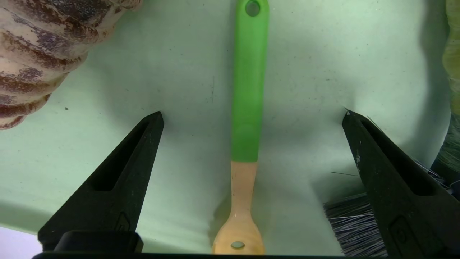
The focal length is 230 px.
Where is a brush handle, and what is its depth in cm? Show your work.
Pixel: (251, 26)
Edges: (233, 80), (264, 81)
Span in pixels = √((264 − 233)² + (81 − 80)²) = 31 px
True span ≈ 1.3 cm
Distance = focal length × true span / span in pixels = 230 × 1.3 / 31 = 9.6 cm
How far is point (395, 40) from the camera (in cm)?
10.6
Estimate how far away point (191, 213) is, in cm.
15.2
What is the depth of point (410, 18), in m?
0.102
